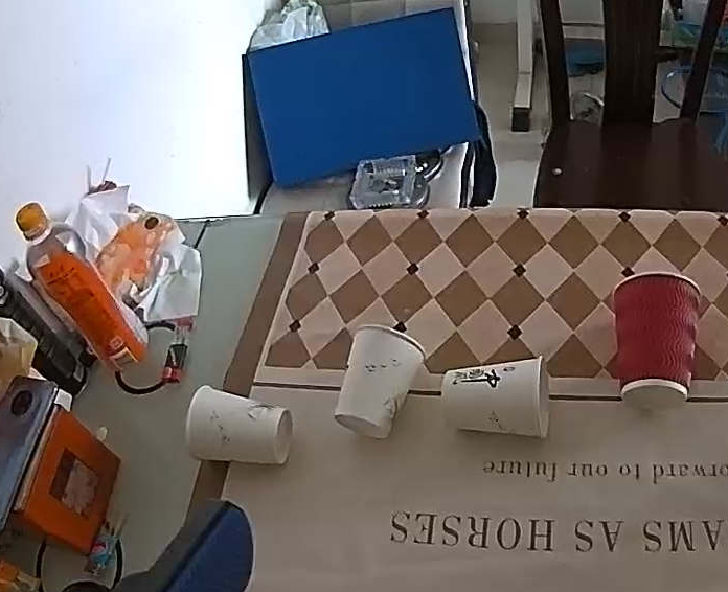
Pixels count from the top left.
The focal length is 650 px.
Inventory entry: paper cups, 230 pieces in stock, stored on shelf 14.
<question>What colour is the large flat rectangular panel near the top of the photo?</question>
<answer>Dark blue</answer>
<question>what is distance between the dark wooden chair located at x=637, y=76 and the surface at x=677, y=441
(Unit: feet)</question>
<answer>3.2 feet</answer>
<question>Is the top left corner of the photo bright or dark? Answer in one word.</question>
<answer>Bright</answer>
<question>Give me the range from the camera to the red ribbed paper cup located at x=656, y=337. (Unit: feet)</question>
<answer>1.7 feet</answer>
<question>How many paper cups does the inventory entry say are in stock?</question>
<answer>The entry says 230 pieces are in stock.</answer>
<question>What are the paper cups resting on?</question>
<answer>They are on a table covered with a patterned cloth or mat that has diamonds and printed words.</answer>
